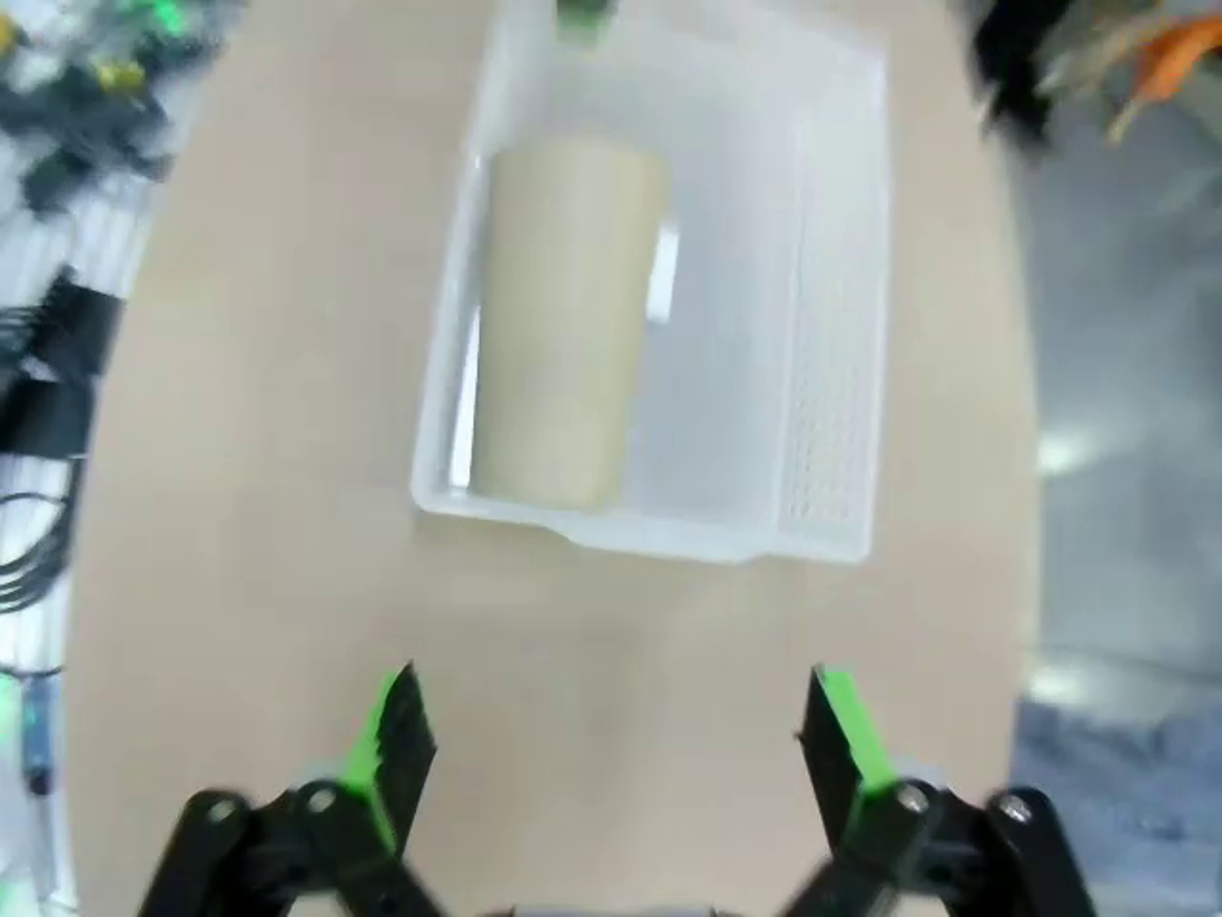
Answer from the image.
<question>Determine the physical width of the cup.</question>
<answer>7.0 cm.</answer>
